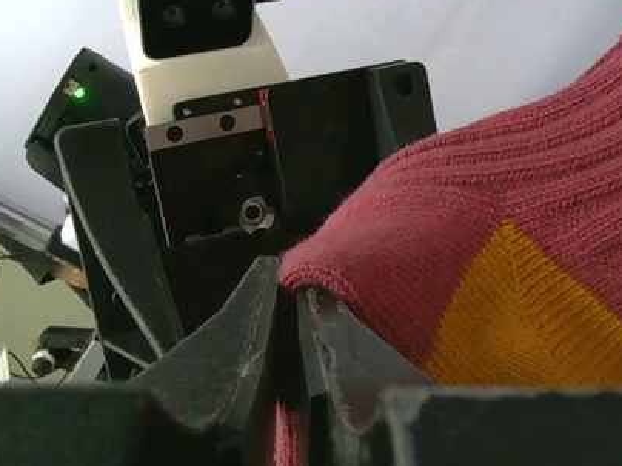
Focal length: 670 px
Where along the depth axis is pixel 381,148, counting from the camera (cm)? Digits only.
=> 25.6
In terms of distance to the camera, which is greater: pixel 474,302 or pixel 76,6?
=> pixel 76,6
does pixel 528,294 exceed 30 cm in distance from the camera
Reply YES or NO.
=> NO.
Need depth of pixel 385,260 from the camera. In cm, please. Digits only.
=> 12.9
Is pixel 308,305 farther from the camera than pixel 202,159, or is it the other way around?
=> pixel 202,159
